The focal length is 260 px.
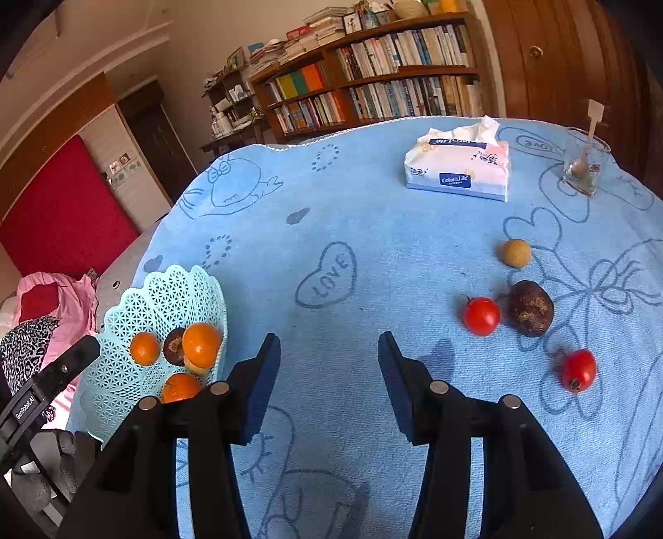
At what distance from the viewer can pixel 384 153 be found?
14.74 inches

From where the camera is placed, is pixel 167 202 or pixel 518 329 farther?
pixel 167 202

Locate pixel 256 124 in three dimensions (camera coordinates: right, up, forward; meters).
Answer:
(-0.585, 1.193, 1.737)

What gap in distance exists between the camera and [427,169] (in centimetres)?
26.1

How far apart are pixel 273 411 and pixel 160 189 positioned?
12.437 feet

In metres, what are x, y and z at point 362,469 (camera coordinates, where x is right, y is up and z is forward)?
(0.021, -0.122, 0.124)

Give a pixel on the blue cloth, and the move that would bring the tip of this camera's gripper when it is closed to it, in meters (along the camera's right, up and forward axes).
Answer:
[373, 232], offset (0.045, 0.079, 0.135)

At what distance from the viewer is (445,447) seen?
49 millimetres

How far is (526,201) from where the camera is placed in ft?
0.708

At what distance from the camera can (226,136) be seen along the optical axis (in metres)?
1.986

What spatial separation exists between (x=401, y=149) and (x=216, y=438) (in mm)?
419

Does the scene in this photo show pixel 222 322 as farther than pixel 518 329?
Yes

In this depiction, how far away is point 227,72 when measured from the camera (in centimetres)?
173.3

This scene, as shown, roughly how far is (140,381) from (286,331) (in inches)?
7.74

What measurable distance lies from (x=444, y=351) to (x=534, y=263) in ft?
0.394

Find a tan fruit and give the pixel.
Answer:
[515, 253]

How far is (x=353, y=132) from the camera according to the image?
1.423 feet

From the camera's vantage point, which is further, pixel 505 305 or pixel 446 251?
pixel 446 251

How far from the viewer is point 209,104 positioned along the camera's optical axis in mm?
2554
